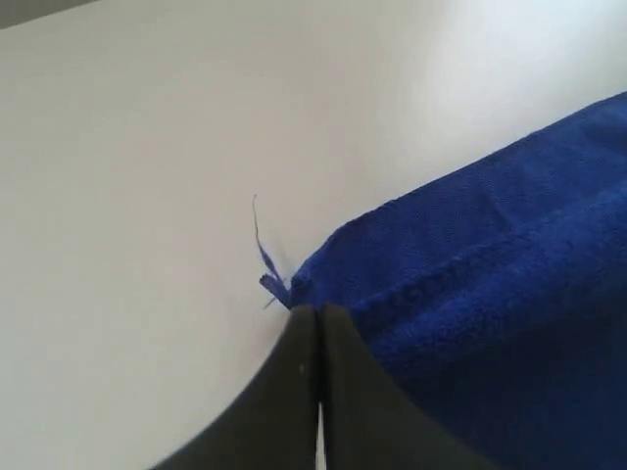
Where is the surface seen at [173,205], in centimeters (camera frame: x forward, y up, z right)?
(26.1, 0.4, -7.4)

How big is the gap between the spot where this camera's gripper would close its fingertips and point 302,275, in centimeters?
12.1

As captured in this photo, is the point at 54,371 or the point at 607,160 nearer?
the point at 54,371

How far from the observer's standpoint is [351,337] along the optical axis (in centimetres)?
9.8

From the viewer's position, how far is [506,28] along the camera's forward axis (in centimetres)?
33.5

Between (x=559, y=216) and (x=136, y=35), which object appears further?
(x=136, y=35)

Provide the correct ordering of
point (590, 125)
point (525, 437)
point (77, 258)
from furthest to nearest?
1. point (590, 125)
2. point (77, 258)
3. point (525, 437)

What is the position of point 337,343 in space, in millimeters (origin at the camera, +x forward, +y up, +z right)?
(95, -26, 5)

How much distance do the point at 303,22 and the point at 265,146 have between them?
0.110m

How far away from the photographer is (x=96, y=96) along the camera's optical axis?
11.68 inches

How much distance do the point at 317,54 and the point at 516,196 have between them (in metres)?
0.154

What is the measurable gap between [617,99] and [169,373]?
30.5 centimetres

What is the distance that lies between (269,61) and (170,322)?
178mm

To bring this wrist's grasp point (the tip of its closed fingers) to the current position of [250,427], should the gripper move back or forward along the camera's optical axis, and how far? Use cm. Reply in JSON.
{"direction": "back", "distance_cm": 5.1}

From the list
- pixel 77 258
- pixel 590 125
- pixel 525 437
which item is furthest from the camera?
pixel 590 125

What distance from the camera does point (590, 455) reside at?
0.202 m

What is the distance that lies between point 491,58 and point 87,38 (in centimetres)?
26.7

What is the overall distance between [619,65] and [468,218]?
0.167m

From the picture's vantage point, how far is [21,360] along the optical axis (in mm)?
219

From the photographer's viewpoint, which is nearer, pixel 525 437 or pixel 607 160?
pixel 525 437

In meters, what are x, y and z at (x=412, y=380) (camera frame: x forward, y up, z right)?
(0.214, -0.074, 0.045)

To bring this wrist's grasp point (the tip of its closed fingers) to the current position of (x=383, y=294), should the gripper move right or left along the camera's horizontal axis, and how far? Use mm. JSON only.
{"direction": "right", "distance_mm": 33}

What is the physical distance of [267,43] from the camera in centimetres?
32.4

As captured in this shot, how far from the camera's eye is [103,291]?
23.6 centimetres

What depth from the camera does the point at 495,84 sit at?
30.9 centimetres

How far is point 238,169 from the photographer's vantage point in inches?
10.74

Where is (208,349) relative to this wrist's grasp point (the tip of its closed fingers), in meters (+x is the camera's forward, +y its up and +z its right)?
(0.106, -0.031, -0.050)
